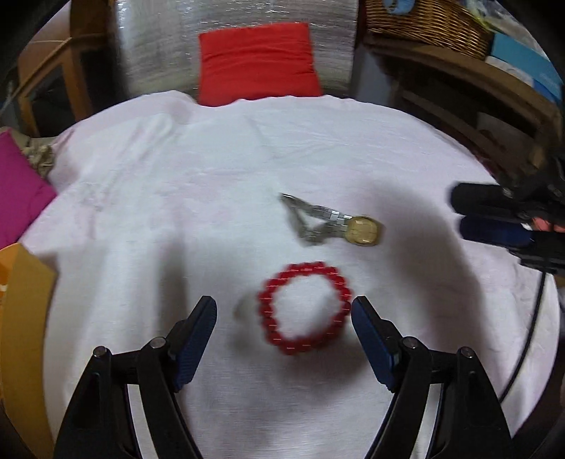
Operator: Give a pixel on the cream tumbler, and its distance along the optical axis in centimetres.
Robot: There isn't a cream tumbler in this view.
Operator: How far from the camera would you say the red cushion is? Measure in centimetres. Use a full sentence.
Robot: The camera is separated from the red cushion by 51.3 cm.
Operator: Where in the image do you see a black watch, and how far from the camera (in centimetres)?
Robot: I can't see the black watch here.
